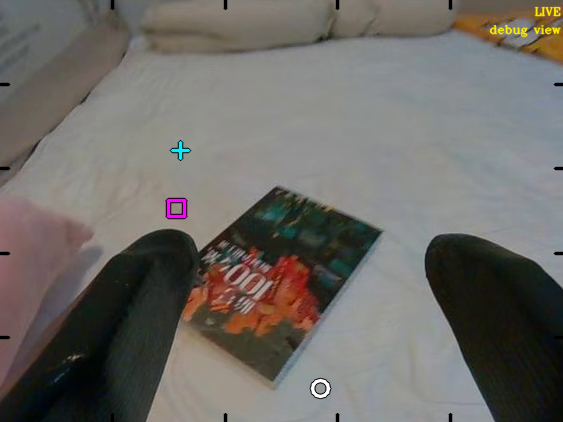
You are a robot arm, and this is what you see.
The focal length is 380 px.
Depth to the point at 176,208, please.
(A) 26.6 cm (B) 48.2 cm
B
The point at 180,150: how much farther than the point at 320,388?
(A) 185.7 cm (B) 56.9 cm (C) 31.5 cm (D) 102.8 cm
C
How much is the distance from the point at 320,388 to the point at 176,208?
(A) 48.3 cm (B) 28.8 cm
B
